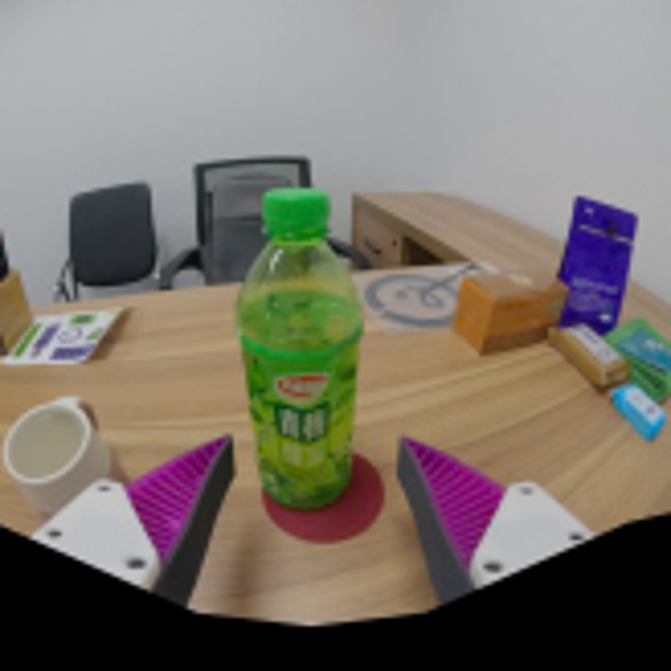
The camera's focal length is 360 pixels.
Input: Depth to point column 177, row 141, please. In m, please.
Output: 1.281 m.
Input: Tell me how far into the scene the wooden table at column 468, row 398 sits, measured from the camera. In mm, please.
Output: Looks like 334 mm.
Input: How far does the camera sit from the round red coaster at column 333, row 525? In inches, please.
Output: Around 8.6 in.
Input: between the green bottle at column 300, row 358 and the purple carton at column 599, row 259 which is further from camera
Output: The purple carton, I'd say.
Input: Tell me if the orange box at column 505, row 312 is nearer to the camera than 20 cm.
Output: no
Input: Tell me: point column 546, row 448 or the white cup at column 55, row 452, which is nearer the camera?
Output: The white cup at column 55, row 452 sits closer.
